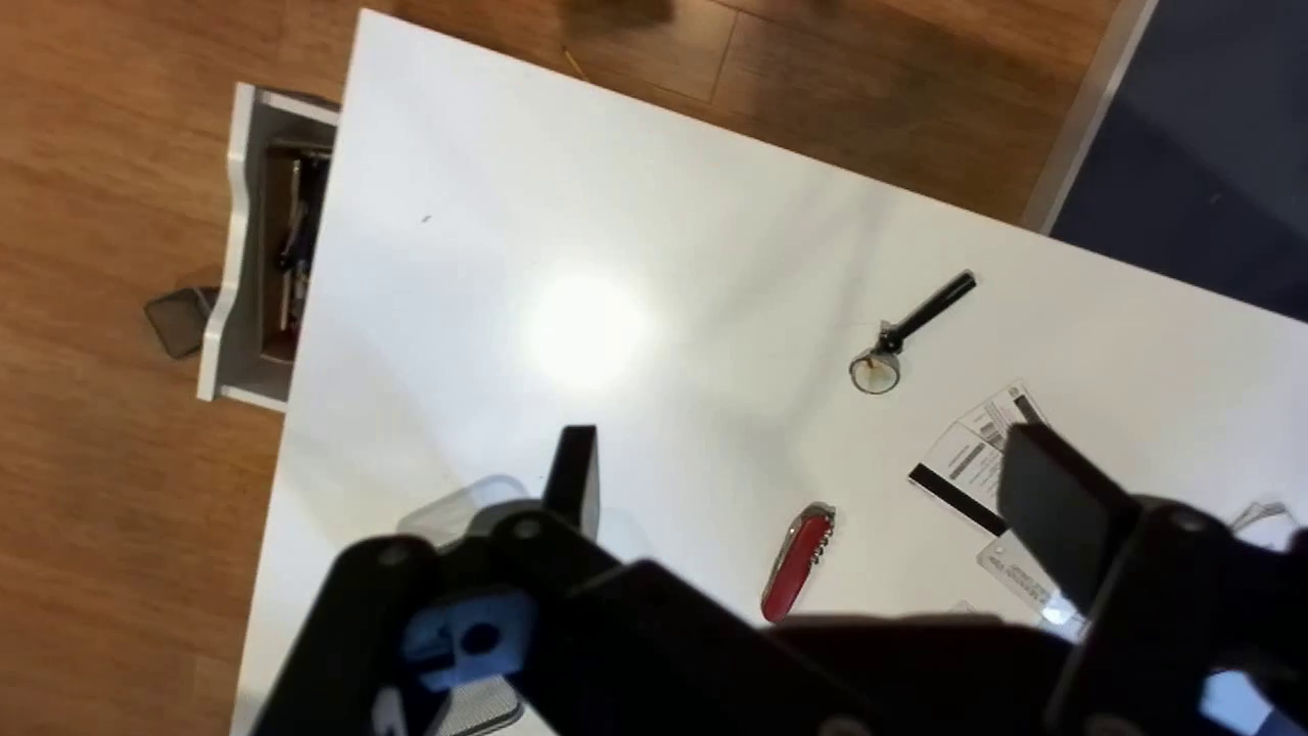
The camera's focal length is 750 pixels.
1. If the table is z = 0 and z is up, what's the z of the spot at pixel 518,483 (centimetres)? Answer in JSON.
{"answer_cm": 0.0}
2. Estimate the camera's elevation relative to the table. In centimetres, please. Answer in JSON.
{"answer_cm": 47.4}
